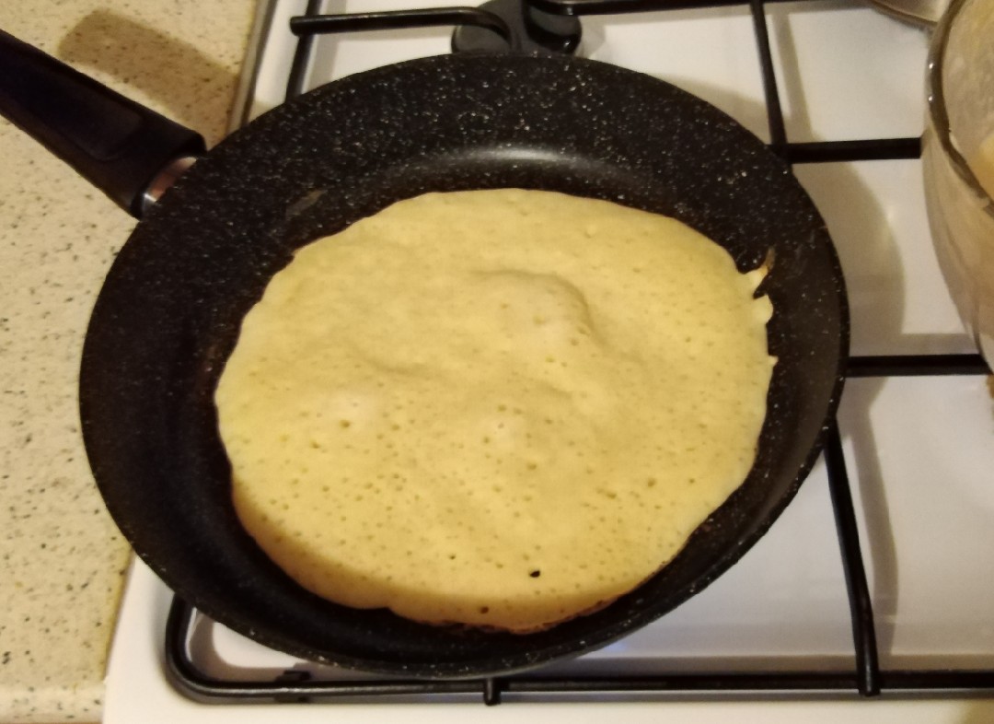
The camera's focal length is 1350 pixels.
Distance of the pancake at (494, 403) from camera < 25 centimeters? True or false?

false

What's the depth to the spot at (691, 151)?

approximately 52.5 centimeters

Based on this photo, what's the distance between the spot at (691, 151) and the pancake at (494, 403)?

approximately 13.2 centimeters

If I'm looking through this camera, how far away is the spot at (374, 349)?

approximately 50.0 centimeters

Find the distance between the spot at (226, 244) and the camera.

approximately 52.9 centimeters

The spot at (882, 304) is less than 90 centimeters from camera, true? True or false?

true

